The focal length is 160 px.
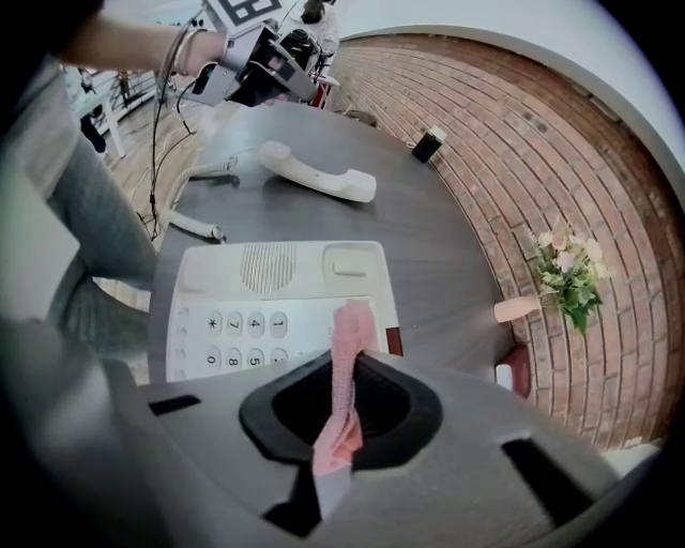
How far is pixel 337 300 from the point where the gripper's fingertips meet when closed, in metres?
0.038

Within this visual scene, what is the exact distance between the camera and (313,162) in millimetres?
293

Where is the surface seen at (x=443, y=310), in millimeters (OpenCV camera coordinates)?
(183, 77, 268)

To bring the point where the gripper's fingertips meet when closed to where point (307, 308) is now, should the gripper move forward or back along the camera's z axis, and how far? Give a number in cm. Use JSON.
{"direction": "forward", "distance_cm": 2.0}

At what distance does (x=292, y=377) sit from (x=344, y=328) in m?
0.040

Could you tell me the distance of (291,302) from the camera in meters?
0.126

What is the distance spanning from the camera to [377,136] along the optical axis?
514 mm

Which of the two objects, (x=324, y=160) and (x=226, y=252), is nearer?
(x=226, y=252)

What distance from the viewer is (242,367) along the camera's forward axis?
0.325 ft

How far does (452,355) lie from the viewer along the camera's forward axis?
236mm

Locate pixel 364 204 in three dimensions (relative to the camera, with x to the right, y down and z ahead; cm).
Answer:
(3.6, -12.3, 29.3)

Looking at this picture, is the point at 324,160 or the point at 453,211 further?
the point at 453,211

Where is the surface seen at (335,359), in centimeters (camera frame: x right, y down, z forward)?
(-0.6, 5.3, 8.8)

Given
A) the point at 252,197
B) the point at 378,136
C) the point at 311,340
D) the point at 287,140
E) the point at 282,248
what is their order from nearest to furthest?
1. the point at 311,340
2. the point at 282,248
3. the point at 252,197
4. the point at 287,140
5. the point at 378,136

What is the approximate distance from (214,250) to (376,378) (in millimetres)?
172

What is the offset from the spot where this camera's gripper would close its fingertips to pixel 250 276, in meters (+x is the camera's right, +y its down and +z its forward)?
(-0.075, -0.047, 0.022)

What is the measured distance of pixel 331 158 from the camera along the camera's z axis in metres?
0.322

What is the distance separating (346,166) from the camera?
33.0 cm

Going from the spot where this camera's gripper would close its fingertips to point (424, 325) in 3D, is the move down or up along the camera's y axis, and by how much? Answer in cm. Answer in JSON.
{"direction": "down", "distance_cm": 3.8}

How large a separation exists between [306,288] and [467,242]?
524 mm

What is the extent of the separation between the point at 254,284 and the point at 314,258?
2.26 inches

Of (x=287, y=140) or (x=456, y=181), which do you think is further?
(x=456, y=181)

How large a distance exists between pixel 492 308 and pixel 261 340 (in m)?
0.551

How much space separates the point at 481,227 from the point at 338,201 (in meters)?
0.559

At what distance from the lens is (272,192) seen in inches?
8.76

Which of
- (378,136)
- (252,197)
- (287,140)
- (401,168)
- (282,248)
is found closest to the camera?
(282,248)

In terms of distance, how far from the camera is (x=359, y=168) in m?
0.348
